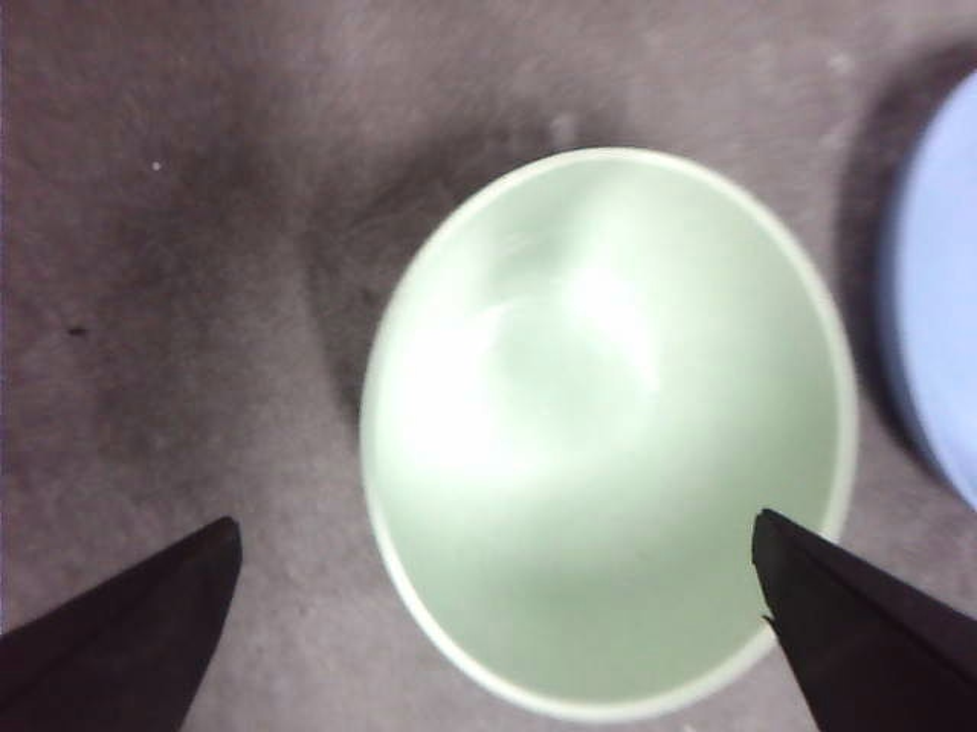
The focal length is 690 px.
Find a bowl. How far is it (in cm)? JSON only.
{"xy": [609, 426], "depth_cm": 22.5}
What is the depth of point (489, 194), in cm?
15.5
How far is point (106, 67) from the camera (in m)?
0.180
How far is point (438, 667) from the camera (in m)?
0.211
